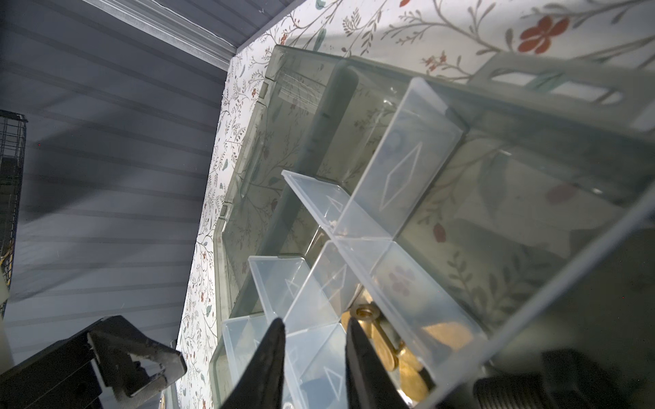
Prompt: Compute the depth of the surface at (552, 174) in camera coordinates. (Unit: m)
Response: 0.094 m

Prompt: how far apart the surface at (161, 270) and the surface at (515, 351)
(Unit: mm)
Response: 699 mm

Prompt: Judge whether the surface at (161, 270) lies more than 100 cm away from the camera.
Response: Nope

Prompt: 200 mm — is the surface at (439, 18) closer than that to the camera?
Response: Yep

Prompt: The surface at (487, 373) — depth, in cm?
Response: 10.1 cm

